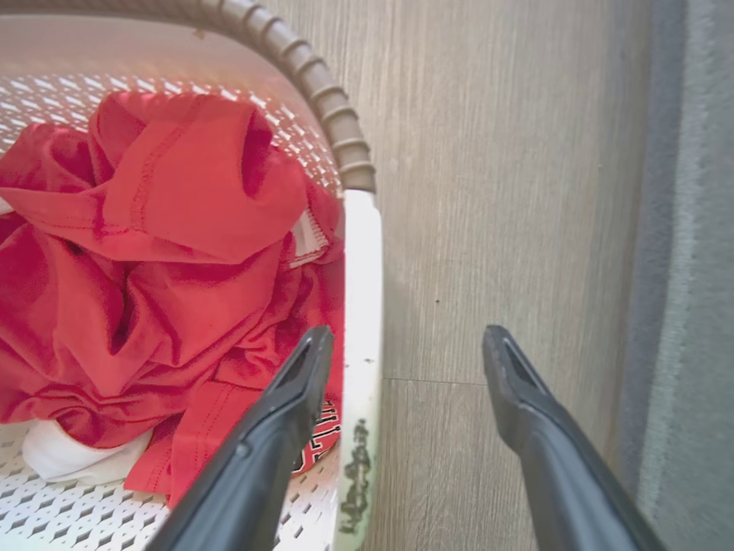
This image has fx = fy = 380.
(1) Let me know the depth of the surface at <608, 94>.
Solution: 0.245 m.
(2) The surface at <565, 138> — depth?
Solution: 0.252 m.
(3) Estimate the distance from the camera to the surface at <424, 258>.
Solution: 0.273 m.
